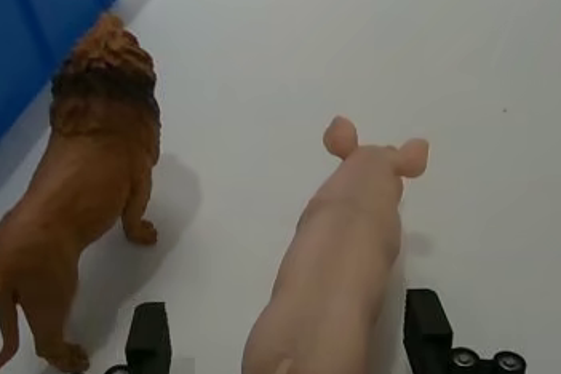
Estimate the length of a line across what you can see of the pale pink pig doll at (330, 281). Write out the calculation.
Physical span: about 3.1 cm
Edges: (280, 267), (385, 297)
Span in the image = sqrt((385 - 280)^2 + (297 - 267)^2) = 109 px
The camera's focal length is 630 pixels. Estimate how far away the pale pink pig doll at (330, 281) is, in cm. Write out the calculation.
Distance from the camera = focal length * physical span / span in the image = 630 * 3.1 / 109 = 17.9 cm
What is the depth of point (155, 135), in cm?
19.2
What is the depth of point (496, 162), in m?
0.235
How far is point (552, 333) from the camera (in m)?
0.191
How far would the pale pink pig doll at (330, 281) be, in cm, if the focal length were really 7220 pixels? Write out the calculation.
Distance from the camera = focal length * physical span / span in the image = 7220 * 3.1 / 109 = 205.3 cm
